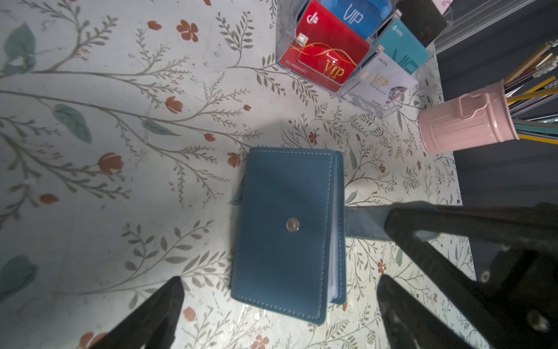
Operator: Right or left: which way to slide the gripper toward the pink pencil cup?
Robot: right
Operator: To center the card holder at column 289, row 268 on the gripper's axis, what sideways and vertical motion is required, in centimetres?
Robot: right 0.8, down 2.1
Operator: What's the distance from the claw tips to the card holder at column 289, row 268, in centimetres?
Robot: 3.5
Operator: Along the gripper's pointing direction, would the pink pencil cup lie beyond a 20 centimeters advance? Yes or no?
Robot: yes
